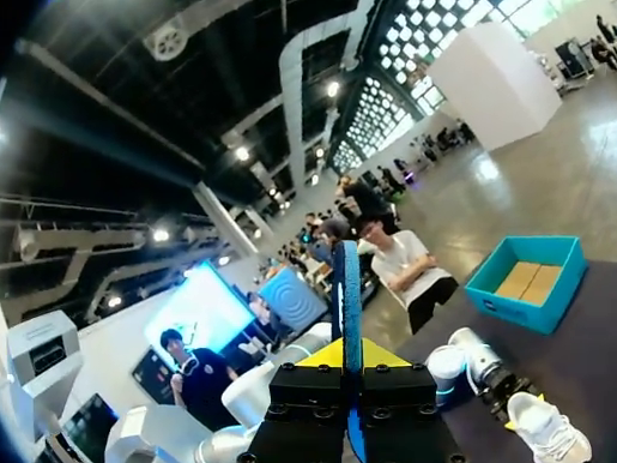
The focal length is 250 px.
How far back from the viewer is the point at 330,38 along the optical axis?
486.7 centimetres

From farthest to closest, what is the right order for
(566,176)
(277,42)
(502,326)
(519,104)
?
1. (277,42)
2. (519,104)
3. (566,176)
4. (502,326)

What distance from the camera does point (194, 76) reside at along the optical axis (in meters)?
3.794

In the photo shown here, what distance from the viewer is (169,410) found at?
1.446 ft

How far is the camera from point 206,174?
6311mm

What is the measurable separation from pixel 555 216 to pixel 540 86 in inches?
166.03

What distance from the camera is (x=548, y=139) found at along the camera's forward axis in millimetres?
2806

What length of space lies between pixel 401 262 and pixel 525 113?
15.398ft

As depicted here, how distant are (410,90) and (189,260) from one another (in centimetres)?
831.6

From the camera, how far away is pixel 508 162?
3.555 metres

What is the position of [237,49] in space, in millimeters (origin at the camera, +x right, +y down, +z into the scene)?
(-1576, -3554, 3917)

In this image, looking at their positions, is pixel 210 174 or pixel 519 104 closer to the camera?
pixel 519 104

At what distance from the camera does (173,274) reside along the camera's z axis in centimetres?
674.8

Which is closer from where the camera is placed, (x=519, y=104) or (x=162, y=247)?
(x=519, y=104)

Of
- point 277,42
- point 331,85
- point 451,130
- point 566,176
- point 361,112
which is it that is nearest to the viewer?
point 566,176

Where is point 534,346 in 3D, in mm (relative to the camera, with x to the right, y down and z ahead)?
(642, 332, 452)

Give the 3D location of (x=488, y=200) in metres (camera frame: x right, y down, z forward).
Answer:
(2.768, -0.531, 3.199)

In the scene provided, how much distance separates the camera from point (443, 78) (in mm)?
4446

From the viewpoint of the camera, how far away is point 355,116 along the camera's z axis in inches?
295.23

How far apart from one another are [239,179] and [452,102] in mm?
6387

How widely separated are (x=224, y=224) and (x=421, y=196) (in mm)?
5174

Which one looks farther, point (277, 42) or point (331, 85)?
point (331, 85)

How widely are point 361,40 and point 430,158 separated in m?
4.191
